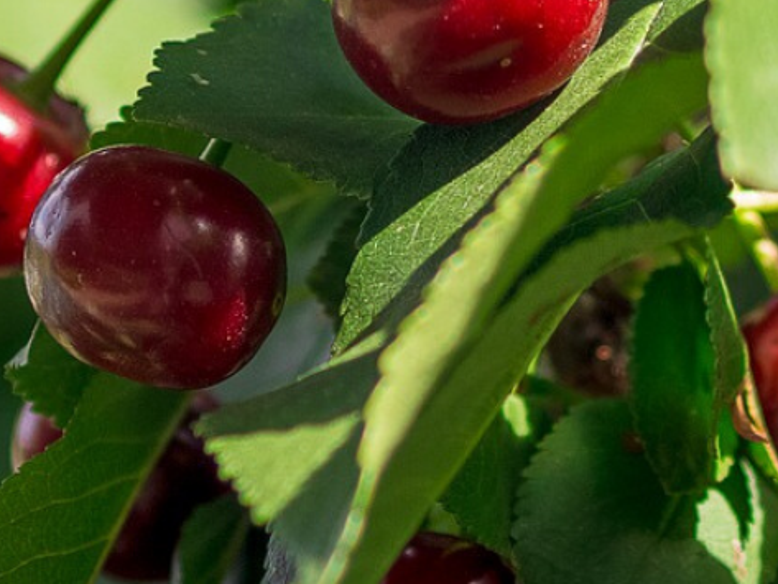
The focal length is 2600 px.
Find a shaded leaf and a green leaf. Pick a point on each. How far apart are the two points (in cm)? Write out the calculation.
Shaded leaf: at (270, 104), depth ~ 21.0 cm
Green leaf: at (504, 145), depth ~ 18.6 cm
Offset in the image plane ~ 1.7 cm
Depth offset = 21.0 - 18.6 = 2.4 cm
Straight-line distance = sqrt(offset in the image plane**2 + depth offset**2) = sqrt(1.7**2 + 2.4**2) = 2.9 cm
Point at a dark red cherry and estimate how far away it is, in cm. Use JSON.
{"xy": [471, 4], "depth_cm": 18.3}
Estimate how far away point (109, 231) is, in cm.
19.3
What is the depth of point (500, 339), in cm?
16.2
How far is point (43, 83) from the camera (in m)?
0.242
